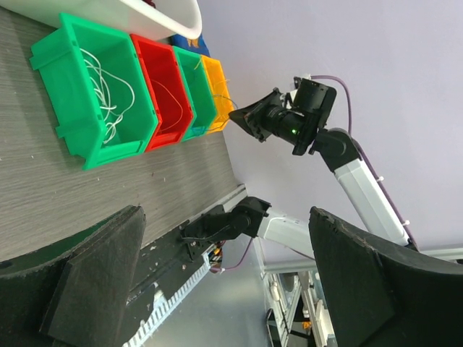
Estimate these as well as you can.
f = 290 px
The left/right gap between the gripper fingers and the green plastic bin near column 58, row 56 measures 20.0 centimetres left.
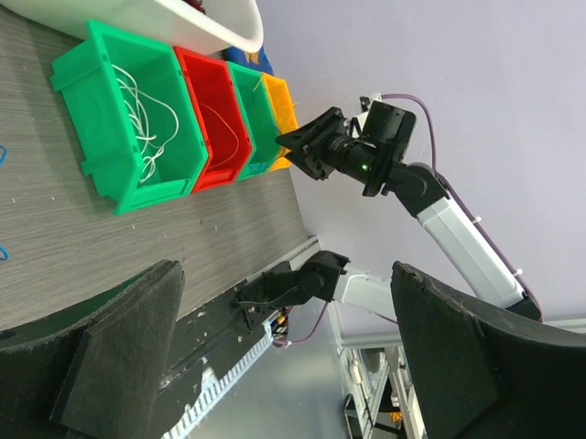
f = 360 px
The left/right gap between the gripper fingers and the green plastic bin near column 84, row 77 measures 19.8 centimetres left.
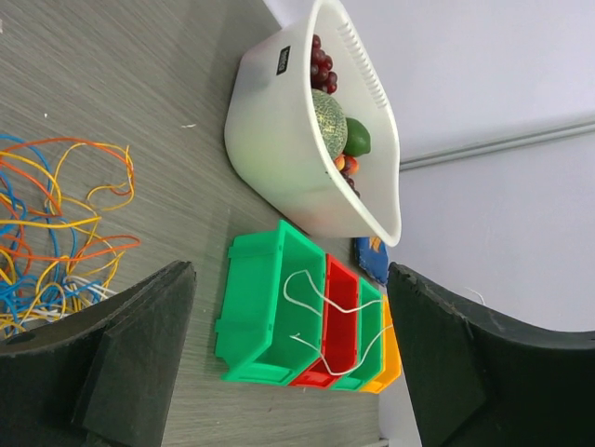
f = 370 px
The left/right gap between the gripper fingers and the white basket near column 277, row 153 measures 1.9 centimetres left.
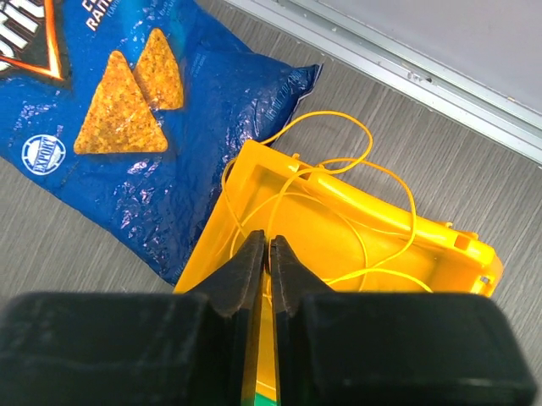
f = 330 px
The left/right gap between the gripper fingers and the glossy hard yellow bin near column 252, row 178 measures 0.8 centimetres left.
